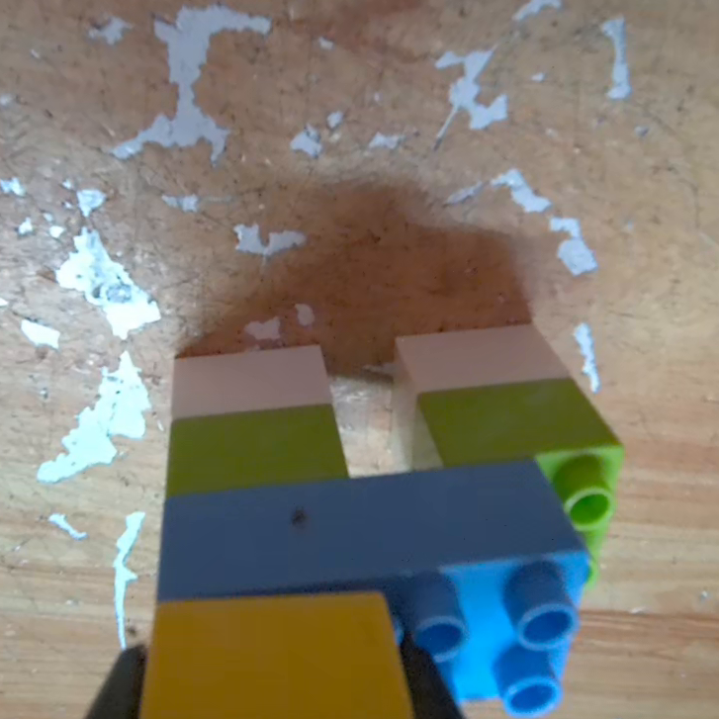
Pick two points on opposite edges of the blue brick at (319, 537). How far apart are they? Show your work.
Real span ≈ 6.3 cm
Edge pixels: (167, 501), (577, 600)
Span in pixels = √((577 - 167)² + (600 - 501)²) = 422 px
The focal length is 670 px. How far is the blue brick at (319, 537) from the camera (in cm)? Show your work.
Distance from the camera = focal length × real span / span in pixels = 670 × 6.3 / 422 = 10.0 cm
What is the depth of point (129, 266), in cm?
13.3
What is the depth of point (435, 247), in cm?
13.6
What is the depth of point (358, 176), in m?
0.128
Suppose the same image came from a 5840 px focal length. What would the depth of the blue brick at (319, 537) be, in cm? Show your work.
Distance from the camera = focal length × real span / span in pixels = 5840 × 6.3 / 422 = 87.2 cm
